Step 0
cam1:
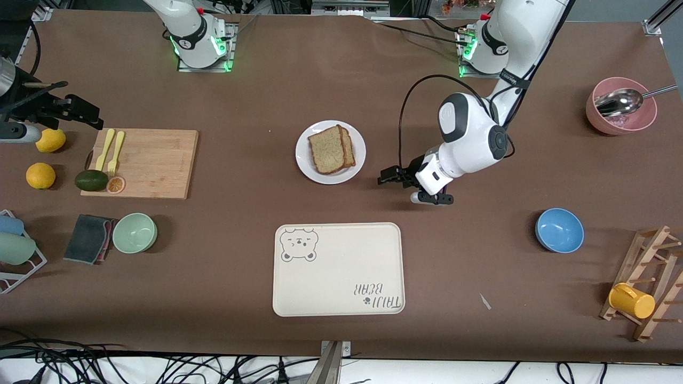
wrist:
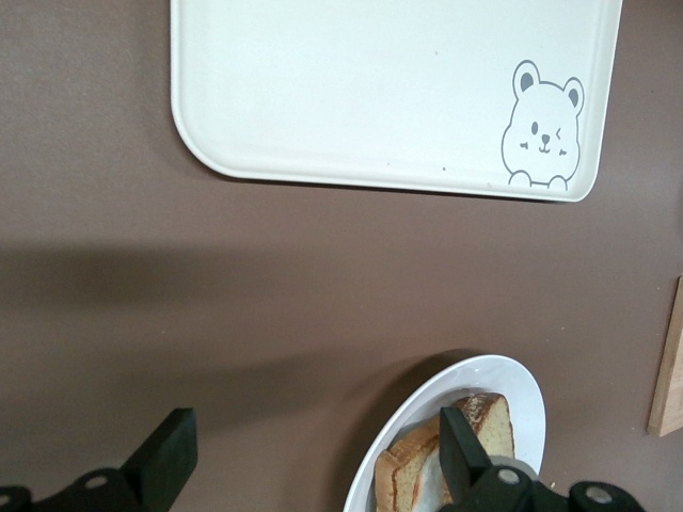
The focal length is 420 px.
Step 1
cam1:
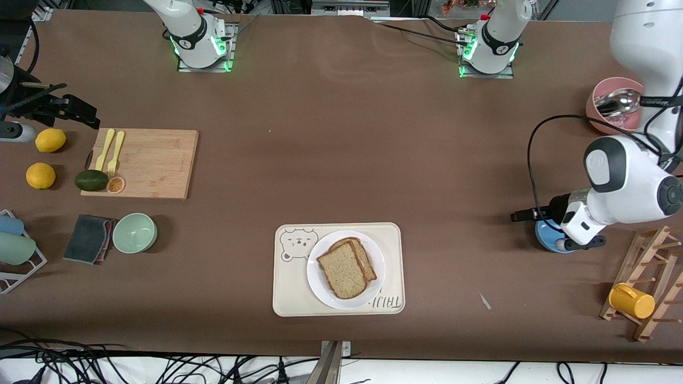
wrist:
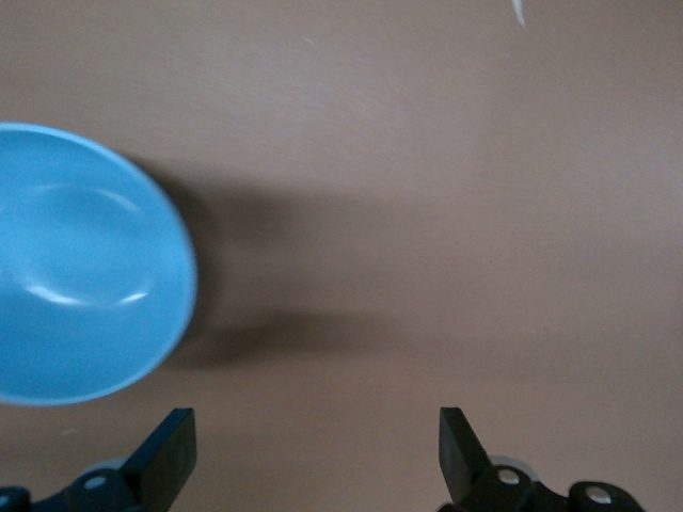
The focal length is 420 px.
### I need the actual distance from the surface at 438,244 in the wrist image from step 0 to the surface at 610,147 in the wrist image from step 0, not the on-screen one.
~25.3 cm

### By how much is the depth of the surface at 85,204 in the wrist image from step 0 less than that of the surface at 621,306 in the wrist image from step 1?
12.7 cm

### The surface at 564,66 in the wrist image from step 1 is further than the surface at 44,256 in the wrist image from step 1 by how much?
~4.3 cm

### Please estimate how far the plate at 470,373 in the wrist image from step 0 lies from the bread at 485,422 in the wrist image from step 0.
~4.2 cm

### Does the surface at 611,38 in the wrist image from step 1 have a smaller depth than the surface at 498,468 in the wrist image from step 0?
No

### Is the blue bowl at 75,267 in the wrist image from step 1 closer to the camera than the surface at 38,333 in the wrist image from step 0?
No

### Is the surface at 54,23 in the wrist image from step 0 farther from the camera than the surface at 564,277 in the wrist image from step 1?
No

